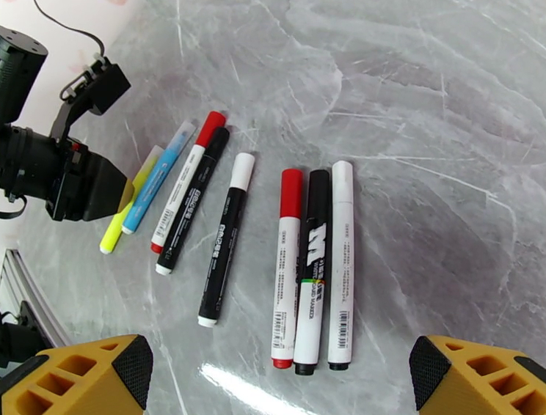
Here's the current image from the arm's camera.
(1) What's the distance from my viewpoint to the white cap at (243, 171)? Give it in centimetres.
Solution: 25.6 cm
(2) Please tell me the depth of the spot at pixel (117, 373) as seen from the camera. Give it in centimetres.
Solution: 6.9 cm
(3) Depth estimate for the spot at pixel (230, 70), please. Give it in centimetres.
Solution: 32.7 cm
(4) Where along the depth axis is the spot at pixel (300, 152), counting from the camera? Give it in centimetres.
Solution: 25.4 cm
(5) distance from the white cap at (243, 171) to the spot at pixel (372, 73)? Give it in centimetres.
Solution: 14.6 cm
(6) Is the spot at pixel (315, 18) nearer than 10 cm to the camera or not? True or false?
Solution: false
